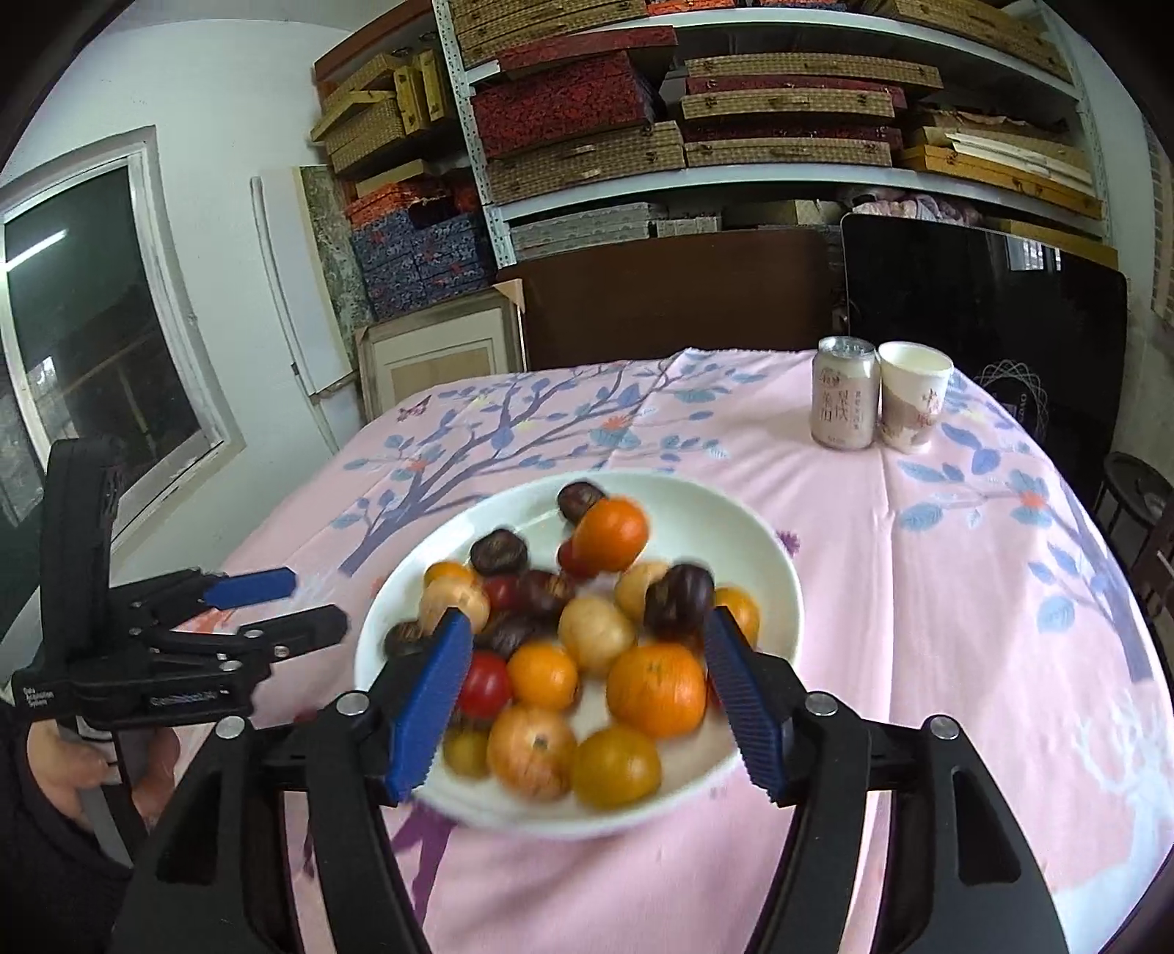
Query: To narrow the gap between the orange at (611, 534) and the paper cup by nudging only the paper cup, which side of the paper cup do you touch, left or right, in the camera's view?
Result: right
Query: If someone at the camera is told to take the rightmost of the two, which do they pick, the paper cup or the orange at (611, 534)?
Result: the paper cup
